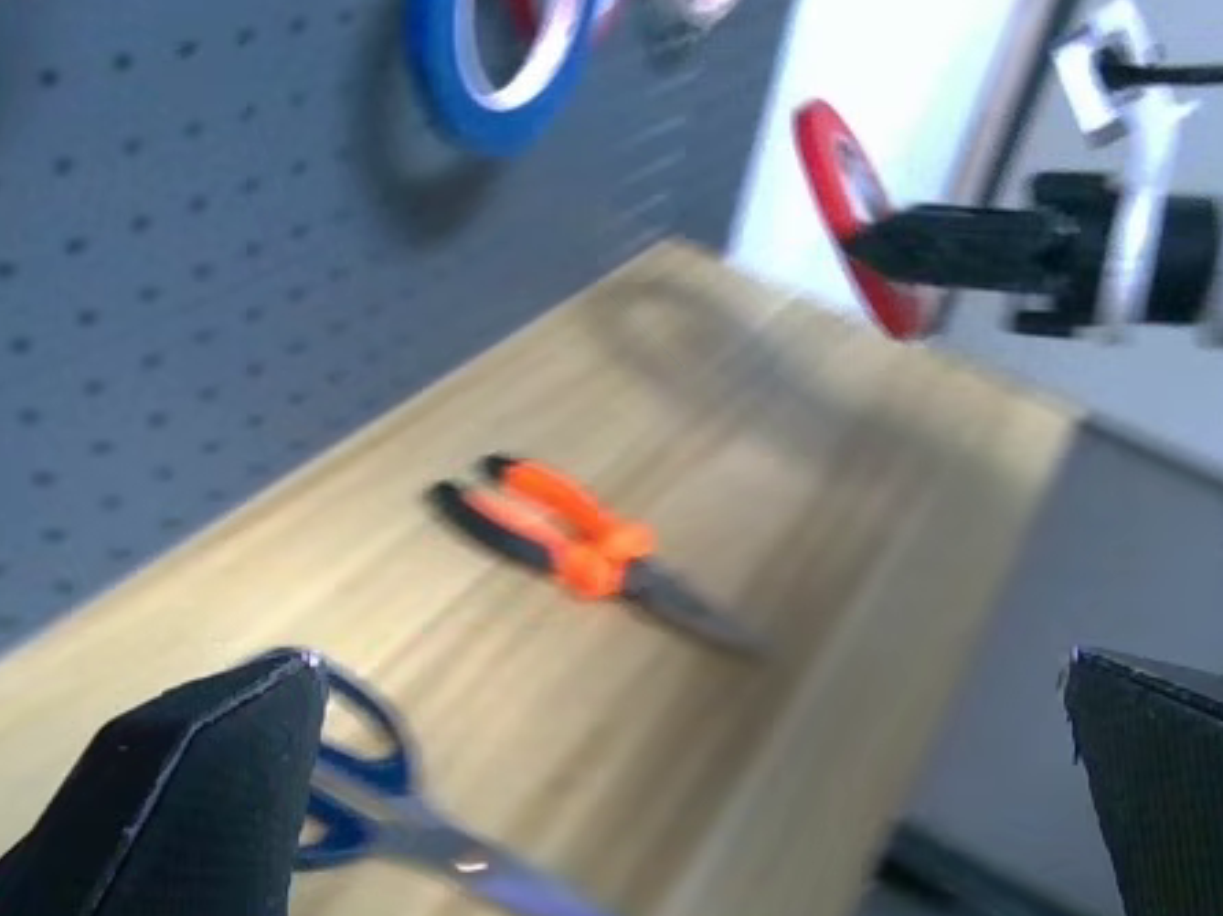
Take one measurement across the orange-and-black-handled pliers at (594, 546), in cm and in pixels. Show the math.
Physical size ≈ 12.8 cm
Edge pixels: (480, 486), (739, 623)
Size in the image = √((739 − 480)² + (623 − 486)²) = 293 px
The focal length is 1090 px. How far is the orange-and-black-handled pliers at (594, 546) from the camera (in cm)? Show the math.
Distance = focal length × physical size ÷ size in the image = 1090 × 12.8 ÷ 293 = 47.6 cm
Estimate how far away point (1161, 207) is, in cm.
41.1
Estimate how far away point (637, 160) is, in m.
0.62
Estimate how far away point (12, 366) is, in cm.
31.5
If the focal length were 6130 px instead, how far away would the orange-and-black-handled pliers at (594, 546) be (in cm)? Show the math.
Distance = focal length × physical size ÷ size in the image = 6130 × 12.8 ÷ 293 = 267.8 cm
